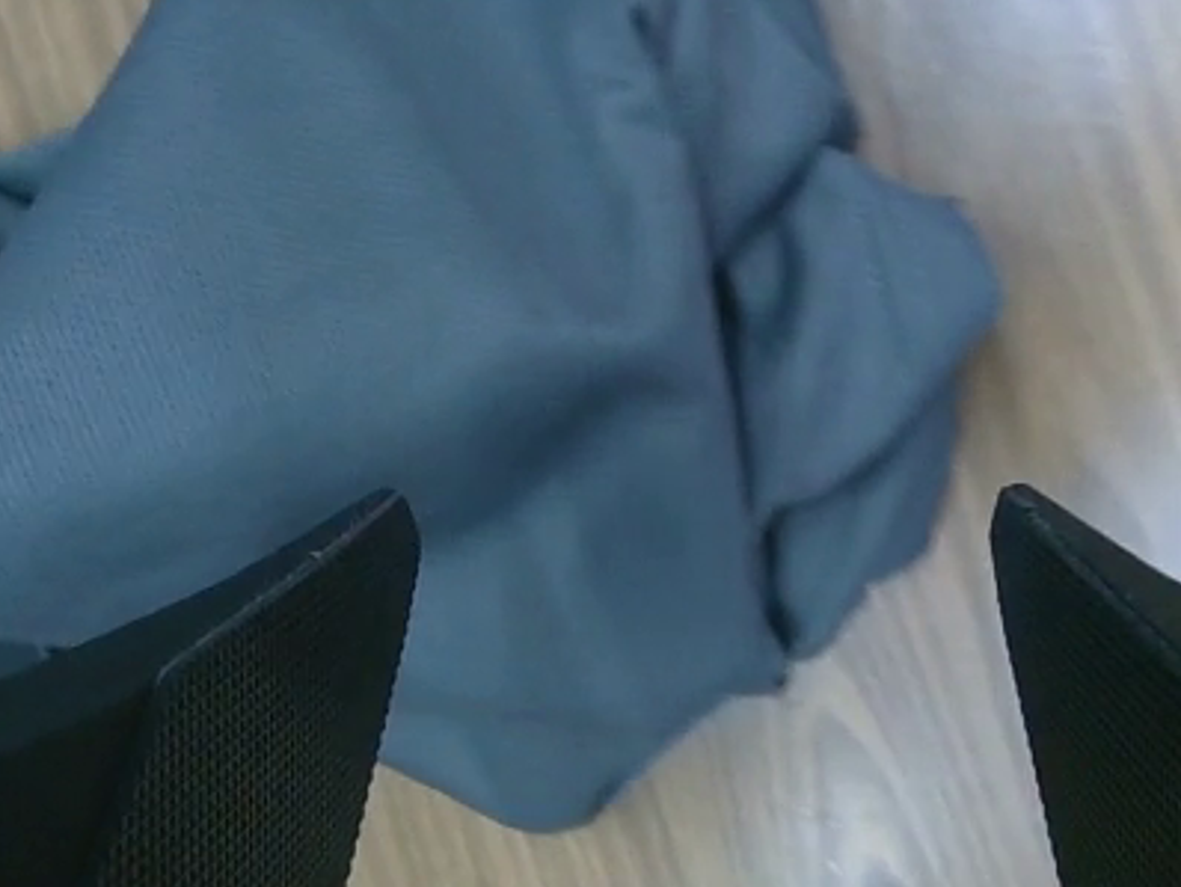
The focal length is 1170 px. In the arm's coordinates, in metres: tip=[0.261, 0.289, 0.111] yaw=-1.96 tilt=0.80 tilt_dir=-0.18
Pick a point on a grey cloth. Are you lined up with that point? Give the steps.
Grey cloth: pixel (461, 197)
Spot straight below the gripper: (770, 446)
Gap right in the picture ≈ -0.039 m
Gap up in the picture ≈ 0.041 m
Picture right, in the arm's axes = (cos(yaw), sin(yaw)) = (cos(-1.96), sin(-1.96)) = (-0.379, -0.925)
Picture up, in the arm's axes = (-sin(yaw), cos(yaw)) = (0.925, -0.379)
Move = gap right × picture right + gap up × picture up = -0.039 × (-0.379, -0.925) + 0.041 × (0.925, -0.379) = (0.053, 0.021) m
Target = tip + move = (0.261, 0.289) + (0.053, 0.021) = (0.314, 0.310) m
Length of the move = √(0.053² + 0.021²) = 0.057 m
Lined up (within 0.02 m)? 0.057 ≥ 0.02, so no
